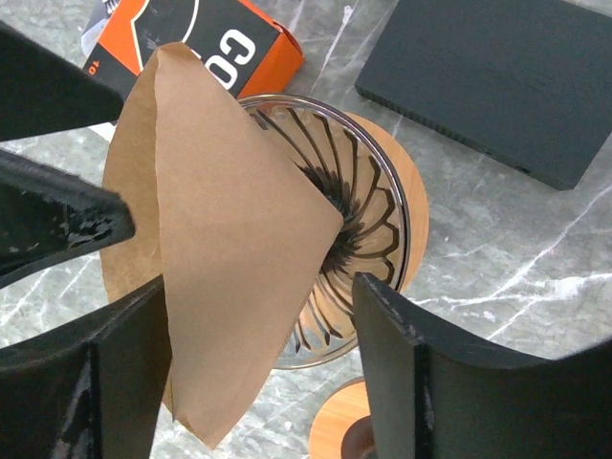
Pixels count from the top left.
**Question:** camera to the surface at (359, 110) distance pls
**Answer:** ~32.4 centimetres

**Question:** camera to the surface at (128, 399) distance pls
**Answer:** ~9.7 centimetres

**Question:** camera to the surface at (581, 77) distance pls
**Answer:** ~26.3 centimetres

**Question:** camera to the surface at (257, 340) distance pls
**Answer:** ~12.8 centimetres

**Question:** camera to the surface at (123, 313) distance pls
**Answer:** ~9.8 centimetres

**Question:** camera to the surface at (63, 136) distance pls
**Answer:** ~39.9 centimetres

